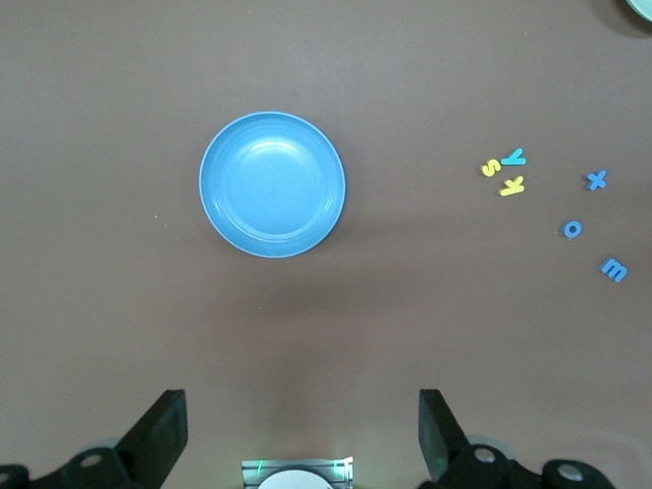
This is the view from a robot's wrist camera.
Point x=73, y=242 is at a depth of 22.7 in.
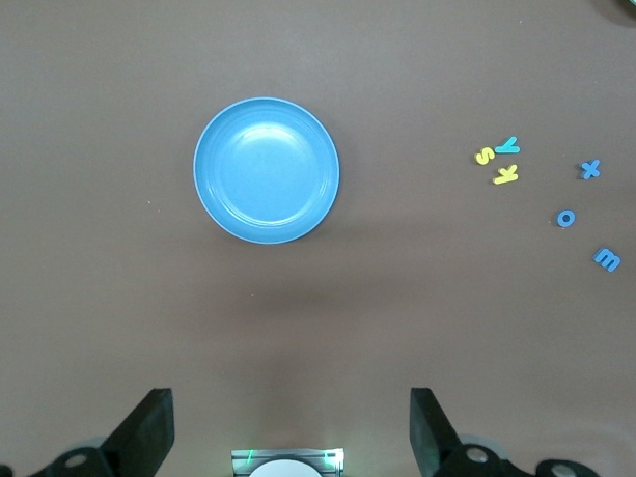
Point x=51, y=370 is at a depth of 25.5 in.
